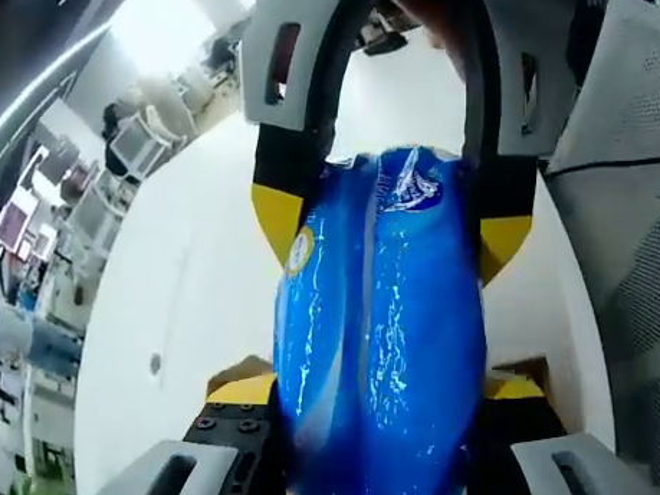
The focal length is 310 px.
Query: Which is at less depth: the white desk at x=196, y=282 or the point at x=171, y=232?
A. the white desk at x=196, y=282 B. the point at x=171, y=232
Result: A. the white desk at x=196, y=282
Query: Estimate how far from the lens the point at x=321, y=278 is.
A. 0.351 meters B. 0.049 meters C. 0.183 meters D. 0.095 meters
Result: D. 0.095 meters
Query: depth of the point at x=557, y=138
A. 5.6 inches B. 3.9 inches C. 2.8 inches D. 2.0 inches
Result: C. 2.8 inches
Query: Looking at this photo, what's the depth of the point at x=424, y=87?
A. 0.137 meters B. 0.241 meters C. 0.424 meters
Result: C. 0.424 meters
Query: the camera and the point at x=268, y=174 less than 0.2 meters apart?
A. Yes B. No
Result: A. Yes
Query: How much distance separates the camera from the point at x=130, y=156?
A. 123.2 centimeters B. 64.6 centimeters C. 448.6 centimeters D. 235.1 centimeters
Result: D. 235.1 centimeters
